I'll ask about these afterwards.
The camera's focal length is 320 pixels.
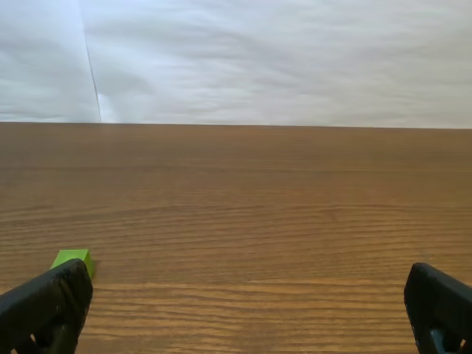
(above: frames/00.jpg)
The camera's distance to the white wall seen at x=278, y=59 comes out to 56.8 centimetres.
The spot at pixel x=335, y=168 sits 49.5 centimetres from the camera.
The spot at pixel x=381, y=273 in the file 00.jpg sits 31.8 centimetres from the camera.
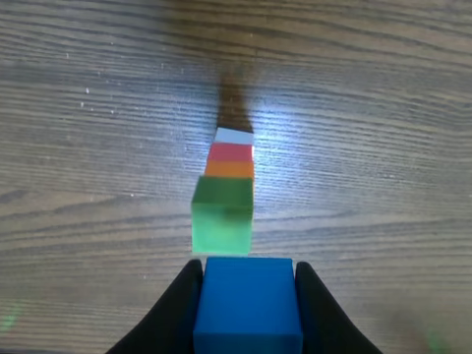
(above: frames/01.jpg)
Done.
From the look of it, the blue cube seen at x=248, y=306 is 7.4 centimetres from the camera.
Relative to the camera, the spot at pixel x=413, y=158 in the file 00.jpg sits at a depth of 52.6 centimetres.
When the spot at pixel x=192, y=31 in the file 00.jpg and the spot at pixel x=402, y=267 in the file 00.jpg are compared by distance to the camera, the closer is the spot at pixel x=402, y=267 in the file 00.jpg.
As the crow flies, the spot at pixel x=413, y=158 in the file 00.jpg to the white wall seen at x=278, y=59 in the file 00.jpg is 28.7 centimetres.
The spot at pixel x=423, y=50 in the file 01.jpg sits 19.7 centimetres from the camera.
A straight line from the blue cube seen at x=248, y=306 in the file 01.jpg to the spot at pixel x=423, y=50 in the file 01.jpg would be 20.0 centimetres long.
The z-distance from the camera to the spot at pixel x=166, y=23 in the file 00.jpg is 53.8 centimetres.
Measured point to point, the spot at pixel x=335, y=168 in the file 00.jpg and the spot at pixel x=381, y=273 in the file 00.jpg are 20.9 centimetres apart.
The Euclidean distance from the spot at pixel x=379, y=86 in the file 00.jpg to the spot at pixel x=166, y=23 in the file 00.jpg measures 39.7 centimetres.
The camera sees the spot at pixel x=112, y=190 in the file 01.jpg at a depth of 24.7 centimetres.
